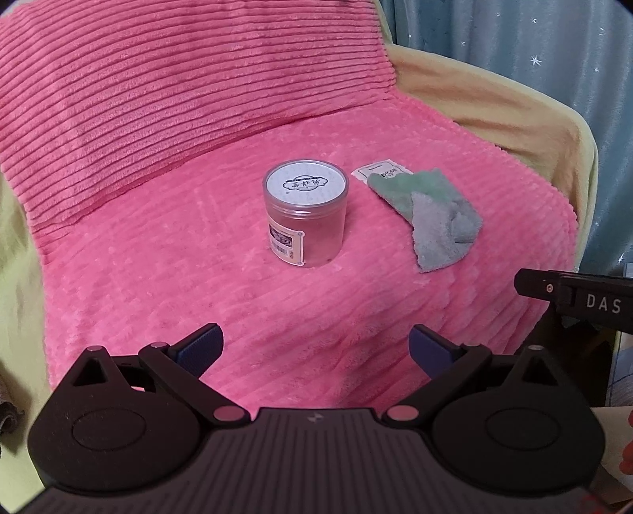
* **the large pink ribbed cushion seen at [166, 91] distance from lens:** 0.376 m
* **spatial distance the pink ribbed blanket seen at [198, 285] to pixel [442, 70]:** 0.666 m
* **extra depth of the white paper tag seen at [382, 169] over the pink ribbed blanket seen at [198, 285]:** 0.134 m
